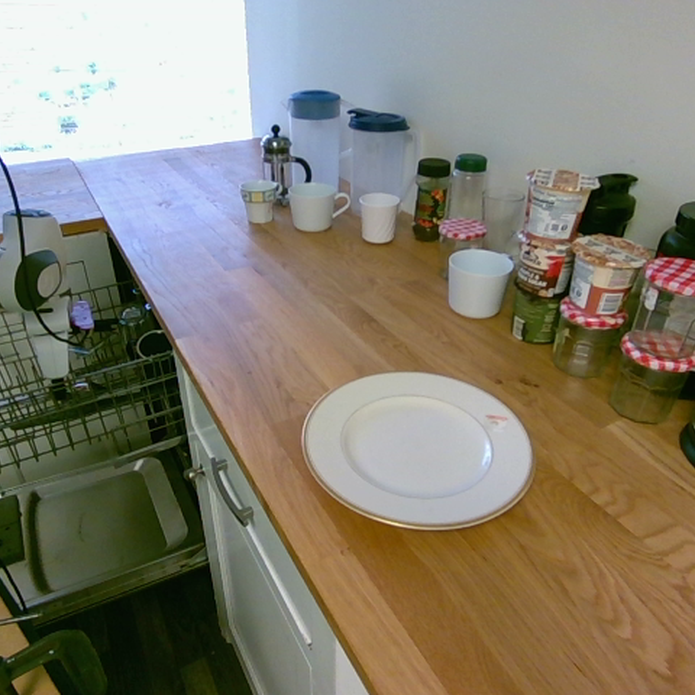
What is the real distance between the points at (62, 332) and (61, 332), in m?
0.002
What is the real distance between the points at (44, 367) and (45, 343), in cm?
3.9
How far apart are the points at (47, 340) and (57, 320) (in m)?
0.036
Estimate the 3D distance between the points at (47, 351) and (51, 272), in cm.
13.3
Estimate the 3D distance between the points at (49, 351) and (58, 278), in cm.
12.0
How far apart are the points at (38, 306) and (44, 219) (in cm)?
13.9
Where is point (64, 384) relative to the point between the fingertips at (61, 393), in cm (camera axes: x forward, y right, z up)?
-2.0, 1.5, 1.8
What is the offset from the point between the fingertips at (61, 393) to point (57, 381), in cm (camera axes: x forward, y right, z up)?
-3.0, 0.7, 2.4
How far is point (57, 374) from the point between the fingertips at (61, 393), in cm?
14.4
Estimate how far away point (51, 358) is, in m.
0.896
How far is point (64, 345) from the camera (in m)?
0.899
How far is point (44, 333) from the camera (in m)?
0.884
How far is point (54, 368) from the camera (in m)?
0.904
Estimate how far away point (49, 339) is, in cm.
89.0
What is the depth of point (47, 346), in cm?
88.8
